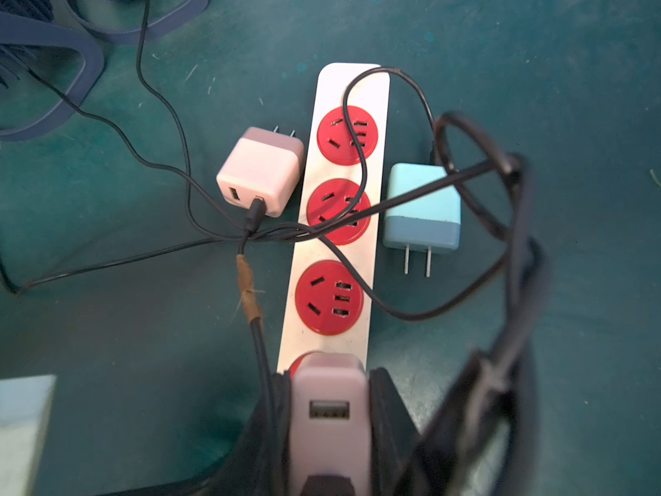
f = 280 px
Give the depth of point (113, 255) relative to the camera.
20.4cm

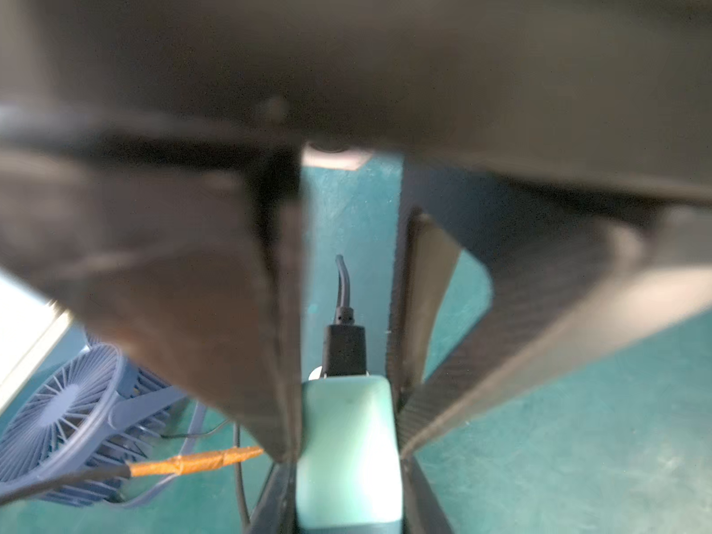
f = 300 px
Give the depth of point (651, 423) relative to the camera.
17.3cm

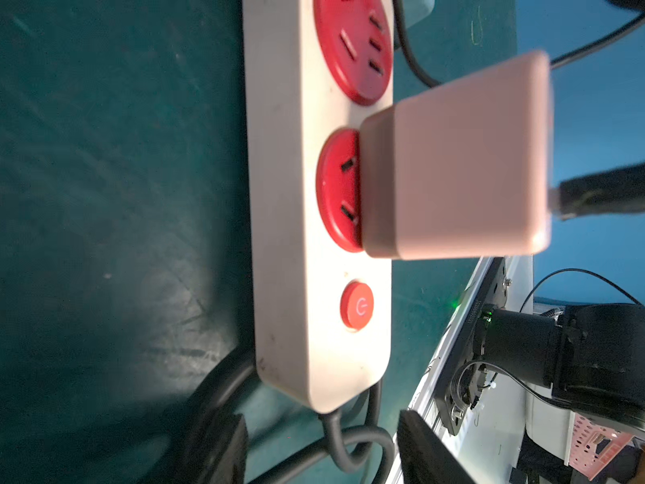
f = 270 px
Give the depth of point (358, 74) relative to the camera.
8.1cm

